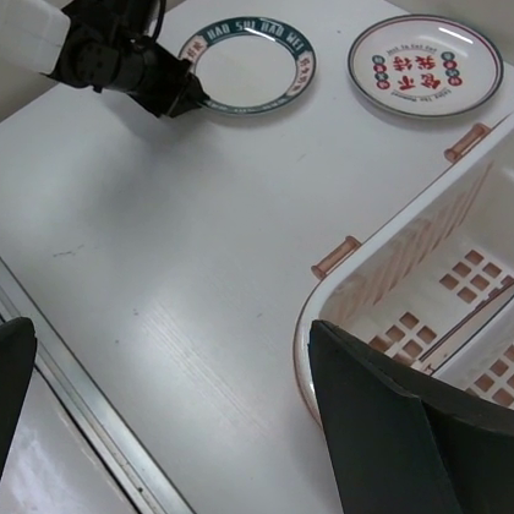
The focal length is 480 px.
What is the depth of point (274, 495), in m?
0.453
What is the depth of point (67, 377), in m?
0.533
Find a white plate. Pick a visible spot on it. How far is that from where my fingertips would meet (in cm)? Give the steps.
Where the fingertips would meet: at (169, 330), depth: about 14.9 cm
White plate: at (428, 66), depth: about 66.4 cm
Ahead = object depth - fingertip depth = 66.4 - 14.9 = 51.5 cm
Right of the fingertips: about 34.2 cm
Down from the fingertips: about -30.1 cm
Straight-line distance = sqrt(ahead^2 + right^2 + down^2) = sqrt(51.5^2 + 34.2^2 + (-30.1)^2) = 68.8 cm
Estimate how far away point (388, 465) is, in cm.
8.9
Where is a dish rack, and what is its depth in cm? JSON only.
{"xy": [491, 219], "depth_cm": 49.9}
